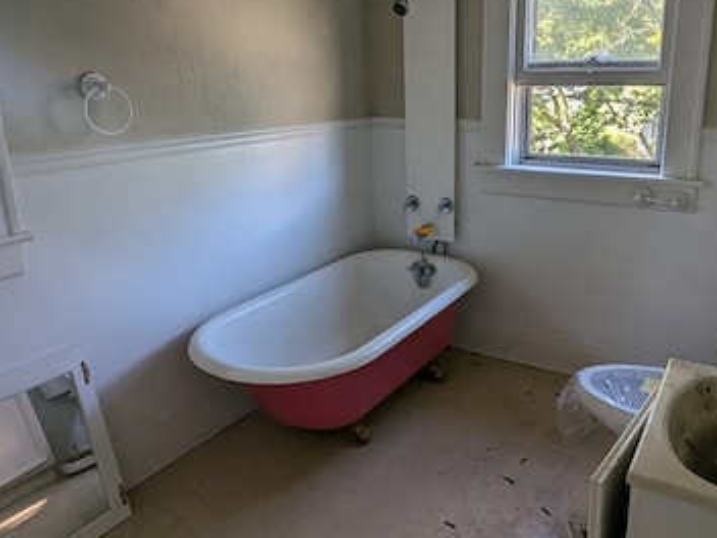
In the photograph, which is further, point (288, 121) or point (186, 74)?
point (288, 121)

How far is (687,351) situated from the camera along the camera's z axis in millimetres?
2478

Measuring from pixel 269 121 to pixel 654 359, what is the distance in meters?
2.08

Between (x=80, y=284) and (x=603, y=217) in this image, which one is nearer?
(x=80, y=284)

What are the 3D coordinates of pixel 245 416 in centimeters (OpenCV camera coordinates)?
(-48, 65, 265)

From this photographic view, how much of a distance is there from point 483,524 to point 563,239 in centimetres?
136

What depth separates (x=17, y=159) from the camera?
5.82 ft

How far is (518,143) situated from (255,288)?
142 centimetres

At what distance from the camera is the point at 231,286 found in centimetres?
254

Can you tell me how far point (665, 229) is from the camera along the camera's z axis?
2.39m

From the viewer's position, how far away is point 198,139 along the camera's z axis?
2264mm

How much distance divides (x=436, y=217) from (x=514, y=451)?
1.24 meters

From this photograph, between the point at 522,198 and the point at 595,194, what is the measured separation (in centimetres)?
36

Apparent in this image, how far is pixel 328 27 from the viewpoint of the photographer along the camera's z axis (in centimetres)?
275

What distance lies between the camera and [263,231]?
2.65 metres

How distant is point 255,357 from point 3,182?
115 cm

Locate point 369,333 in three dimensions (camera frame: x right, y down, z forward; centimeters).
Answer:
(7, 34, 312)

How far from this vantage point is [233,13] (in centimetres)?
230

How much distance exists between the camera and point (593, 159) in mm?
2551

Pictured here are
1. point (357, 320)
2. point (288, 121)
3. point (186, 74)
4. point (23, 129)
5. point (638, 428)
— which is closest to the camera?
point (638, 428)

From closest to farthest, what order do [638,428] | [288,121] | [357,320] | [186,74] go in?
1. [638,428]
2. [186,74]
3. [288,121]
4. [357,320]

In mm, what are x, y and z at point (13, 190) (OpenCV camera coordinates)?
(-988, -232, 1778)

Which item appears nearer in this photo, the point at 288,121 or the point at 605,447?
the point at 605,447
